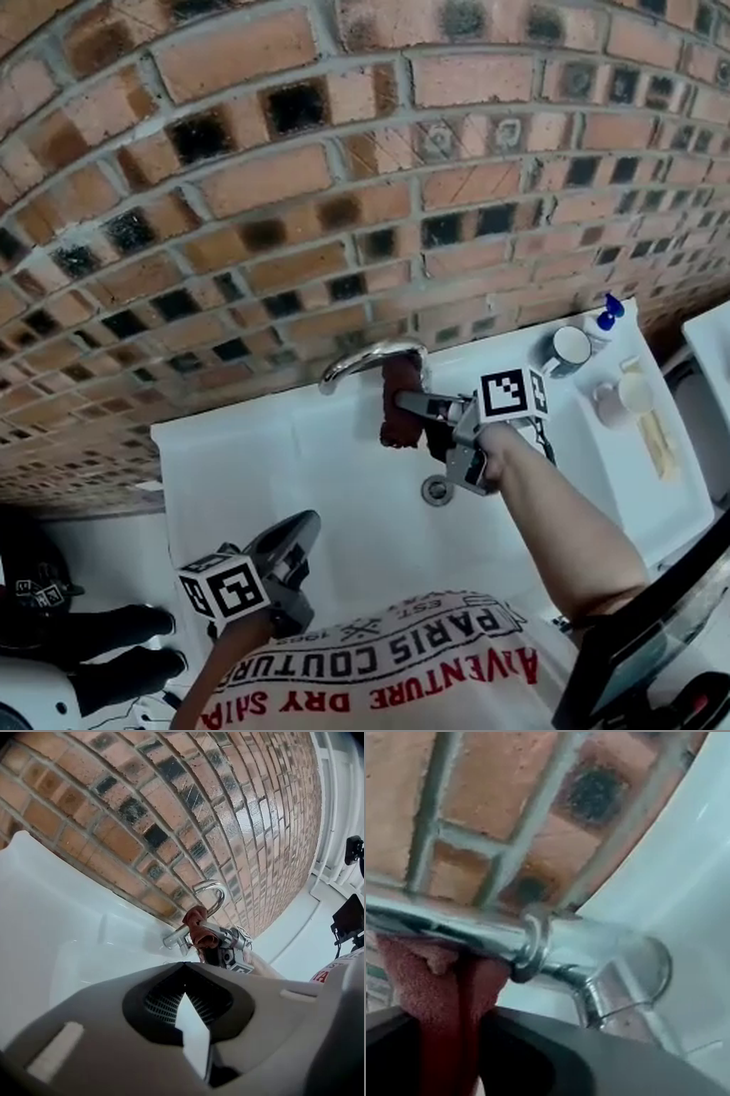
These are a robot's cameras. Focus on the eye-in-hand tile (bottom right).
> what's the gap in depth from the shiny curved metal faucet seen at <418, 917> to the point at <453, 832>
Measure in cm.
Approximately 3.3 cm
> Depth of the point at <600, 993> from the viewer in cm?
Approximately 10.7 cm
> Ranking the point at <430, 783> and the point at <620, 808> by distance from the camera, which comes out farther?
The point at <620, 808>
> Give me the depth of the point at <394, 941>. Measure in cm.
Approximately 8.1 cm
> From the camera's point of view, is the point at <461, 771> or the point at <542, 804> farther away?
The point at <542, 804>
